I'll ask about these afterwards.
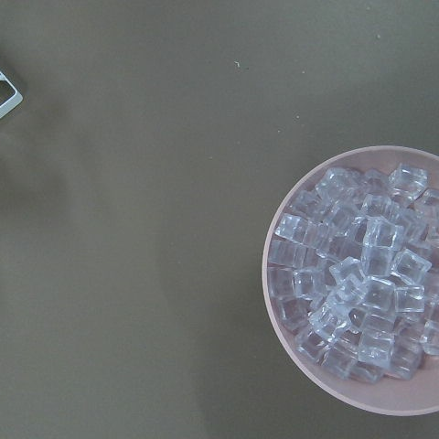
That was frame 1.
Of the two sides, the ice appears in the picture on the right.
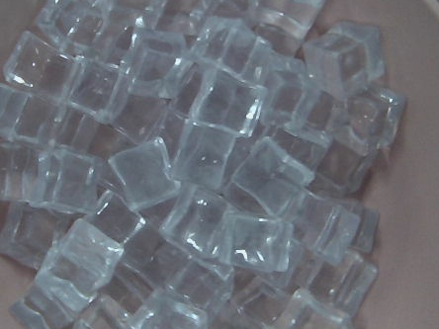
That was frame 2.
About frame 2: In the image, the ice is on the left.
